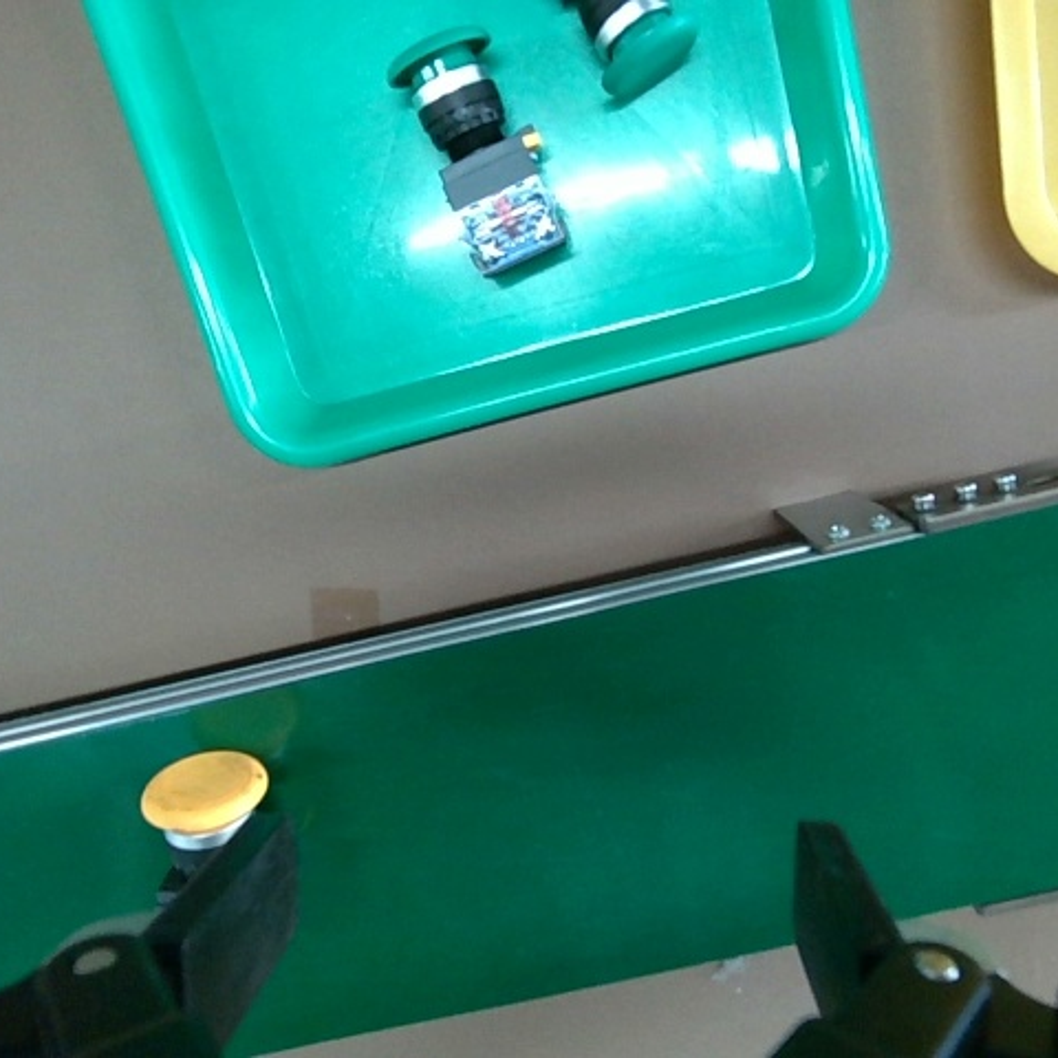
Would the part of the green tray at column 719, row 197 survive a crop that discards the right half of the image? -> no
Would the test x < width / 2 evaluate to true for the yellow-capped button at column 199, row 794? -> yes
